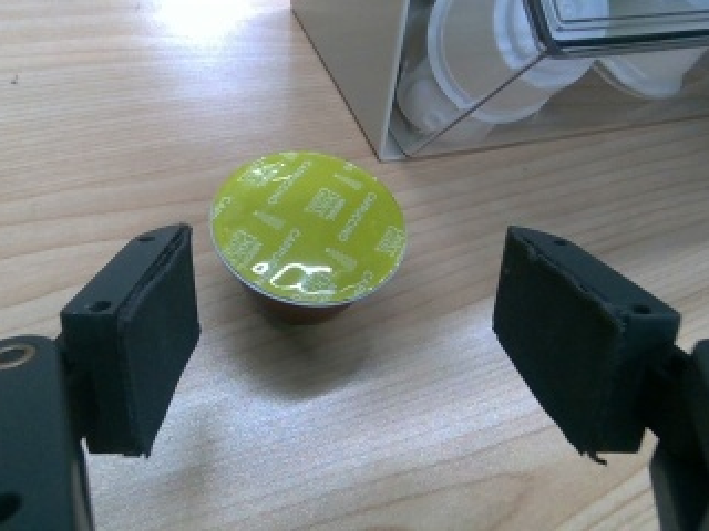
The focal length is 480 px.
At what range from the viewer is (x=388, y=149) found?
19.9 cm

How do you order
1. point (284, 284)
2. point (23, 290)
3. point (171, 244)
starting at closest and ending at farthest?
point (171, 244), point (284, 284), point (23, 290)

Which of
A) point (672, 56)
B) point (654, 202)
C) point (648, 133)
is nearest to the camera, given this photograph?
point (672, 56)

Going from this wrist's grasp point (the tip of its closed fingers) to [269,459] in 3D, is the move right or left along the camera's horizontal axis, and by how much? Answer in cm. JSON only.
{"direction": "left", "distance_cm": 1.9}

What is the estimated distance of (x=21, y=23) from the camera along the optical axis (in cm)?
21.1

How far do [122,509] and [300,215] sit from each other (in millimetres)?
87

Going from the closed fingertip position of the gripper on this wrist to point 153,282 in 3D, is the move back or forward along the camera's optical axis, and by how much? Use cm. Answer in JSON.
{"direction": "back", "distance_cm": 2.8}

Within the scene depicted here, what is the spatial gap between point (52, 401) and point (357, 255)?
81 mm

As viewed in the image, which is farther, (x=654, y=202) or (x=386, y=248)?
(x=654, y=202)

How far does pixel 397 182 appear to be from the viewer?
19.7cm

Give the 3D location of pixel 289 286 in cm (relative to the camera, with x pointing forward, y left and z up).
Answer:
(11.8, 1.6, -0.5)

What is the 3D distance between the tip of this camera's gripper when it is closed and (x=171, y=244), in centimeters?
3.6

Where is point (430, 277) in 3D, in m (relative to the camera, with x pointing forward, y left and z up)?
(0.173, -0.027, -0.004)

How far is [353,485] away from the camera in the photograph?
0.128 metres

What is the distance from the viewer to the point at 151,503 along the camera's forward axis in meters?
0.116

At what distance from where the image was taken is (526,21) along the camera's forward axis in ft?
0.432

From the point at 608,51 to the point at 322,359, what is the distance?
4.52 inches

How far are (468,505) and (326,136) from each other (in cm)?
14.7

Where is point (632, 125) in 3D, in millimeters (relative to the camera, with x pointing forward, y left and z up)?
(243, -134, 68)

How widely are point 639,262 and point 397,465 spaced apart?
5.15 inches

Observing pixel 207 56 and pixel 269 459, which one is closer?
pixel 269 459

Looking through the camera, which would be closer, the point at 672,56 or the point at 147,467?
the point at 147,467

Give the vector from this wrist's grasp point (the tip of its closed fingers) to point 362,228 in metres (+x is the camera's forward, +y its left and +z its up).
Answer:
(0.024, -0.006, 0.005)

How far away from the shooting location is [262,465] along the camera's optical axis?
126mm

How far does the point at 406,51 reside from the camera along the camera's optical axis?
17.7cm

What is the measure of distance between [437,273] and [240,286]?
2.74 inches

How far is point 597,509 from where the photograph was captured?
0.450 feet
